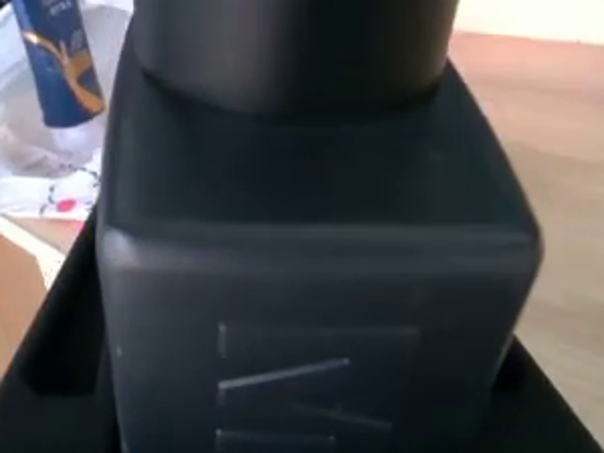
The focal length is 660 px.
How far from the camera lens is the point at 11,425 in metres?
0.07

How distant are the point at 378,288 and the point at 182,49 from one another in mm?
29

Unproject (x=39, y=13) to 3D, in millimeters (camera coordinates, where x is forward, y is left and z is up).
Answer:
(514, 214, 175)

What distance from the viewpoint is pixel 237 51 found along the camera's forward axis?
0.06m

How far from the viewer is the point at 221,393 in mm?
61

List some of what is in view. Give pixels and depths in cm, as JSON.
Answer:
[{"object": "tube", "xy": [45, 39], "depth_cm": 52.0}]

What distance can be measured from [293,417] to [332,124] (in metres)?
0.03

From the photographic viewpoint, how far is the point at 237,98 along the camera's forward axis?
6.3 cm

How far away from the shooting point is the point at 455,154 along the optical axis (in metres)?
0.06

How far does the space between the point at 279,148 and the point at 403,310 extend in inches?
0.72

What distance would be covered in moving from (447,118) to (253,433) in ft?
0.12

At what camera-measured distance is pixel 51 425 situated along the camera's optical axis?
0.07 m

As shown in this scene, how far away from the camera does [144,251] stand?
0.05 metres

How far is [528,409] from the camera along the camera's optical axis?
0.08m

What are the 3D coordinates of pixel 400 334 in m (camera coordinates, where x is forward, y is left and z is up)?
(0.059, -0.008, -0.009)
